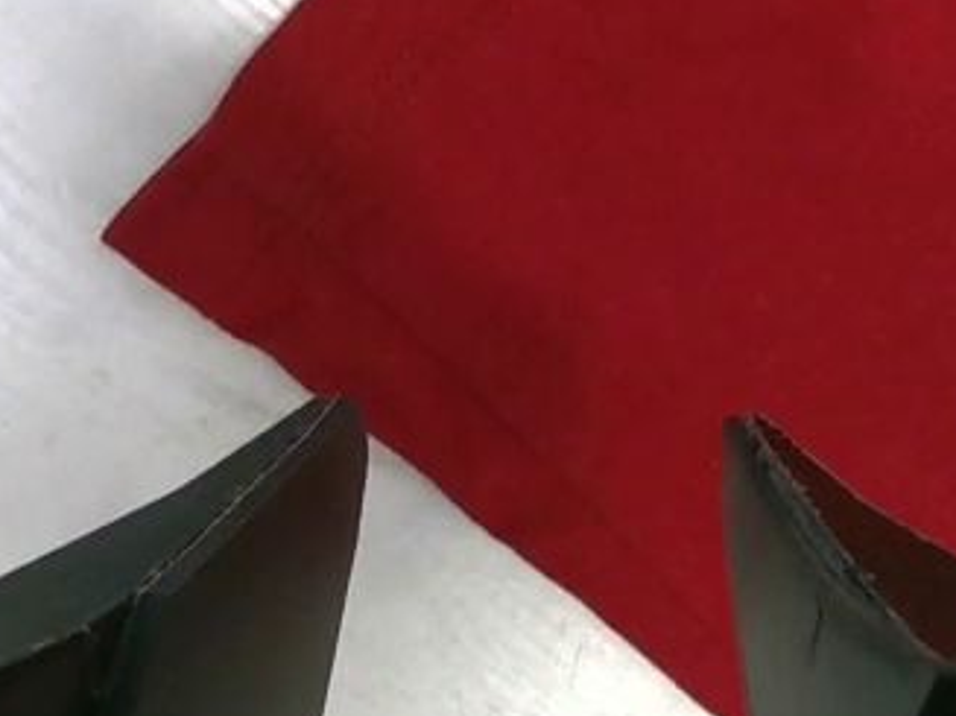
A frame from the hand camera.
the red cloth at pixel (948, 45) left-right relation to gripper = right
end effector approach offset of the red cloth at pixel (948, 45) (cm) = 9.3
